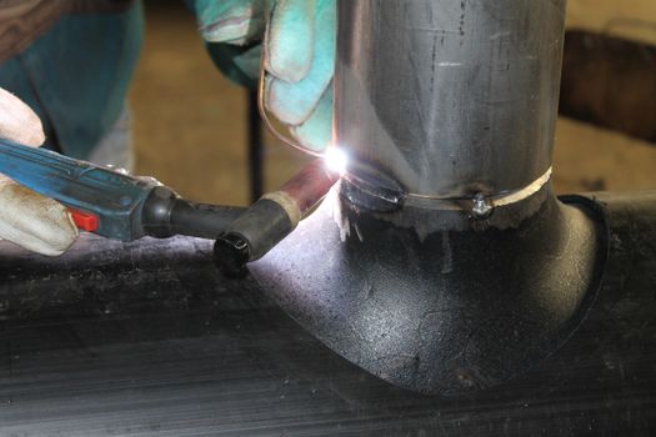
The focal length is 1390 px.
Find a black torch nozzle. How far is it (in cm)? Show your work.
Pixel: (271, 219)
Edges: (219, 265), (328, 169)
Span in the image = sqrt((328 - 219)^2 + (265 - 169)^2) = 145 px
Physical span ≈ 8.3 cm
Depth = focal length * physical span / span in the image = 1390 * 8.3 / 145 = 79.6 cm
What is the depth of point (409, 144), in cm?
78.7
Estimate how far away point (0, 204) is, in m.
0.84
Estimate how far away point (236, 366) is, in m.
0.79
